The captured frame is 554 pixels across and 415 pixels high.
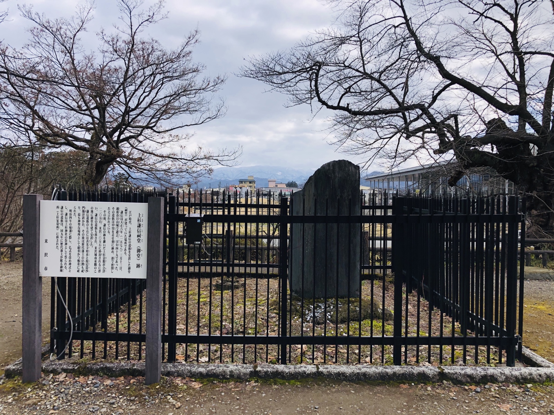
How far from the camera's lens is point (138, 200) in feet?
14.1

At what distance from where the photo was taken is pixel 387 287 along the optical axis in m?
7.51

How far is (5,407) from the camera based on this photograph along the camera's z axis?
119 inches

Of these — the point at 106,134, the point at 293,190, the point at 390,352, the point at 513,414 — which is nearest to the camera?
the point at 513,414

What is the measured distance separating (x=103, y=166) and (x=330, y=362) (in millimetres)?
11044

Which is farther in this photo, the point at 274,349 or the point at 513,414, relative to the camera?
the point at 274,349

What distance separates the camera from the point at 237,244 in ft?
32.2

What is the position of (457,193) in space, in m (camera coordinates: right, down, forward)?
(2.20, -0.17, 4.23)

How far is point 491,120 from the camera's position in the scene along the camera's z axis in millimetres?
10383

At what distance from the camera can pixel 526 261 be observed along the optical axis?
1009 cm

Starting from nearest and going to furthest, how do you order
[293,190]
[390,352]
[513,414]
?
[513,414] → [390,352] → [293,190]

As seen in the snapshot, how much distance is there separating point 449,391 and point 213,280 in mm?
5467

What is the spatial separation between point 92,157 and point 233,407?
11047 mm

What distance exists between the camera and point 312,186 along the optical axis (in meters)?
6.07

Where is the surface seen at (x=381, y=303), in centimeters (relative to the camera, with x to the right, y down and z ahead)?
(183, 168, 608)

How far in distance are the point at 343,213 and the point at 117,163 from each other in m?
8.94

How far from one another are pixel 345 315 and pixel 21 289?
24.2ft

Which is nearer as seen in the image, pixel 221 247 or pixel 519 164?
pixel 221 247

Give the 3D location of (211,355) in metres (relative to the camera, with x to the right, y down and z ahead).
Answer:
(-0.76, 1.74, 4.06)

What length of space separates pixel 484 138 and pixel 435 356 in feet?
29.8

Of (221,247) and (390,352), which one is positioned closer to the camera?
(390,352)

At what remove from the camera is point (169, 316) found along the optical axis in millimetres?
3645

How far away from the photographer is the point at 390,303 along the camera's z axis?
6.48 m
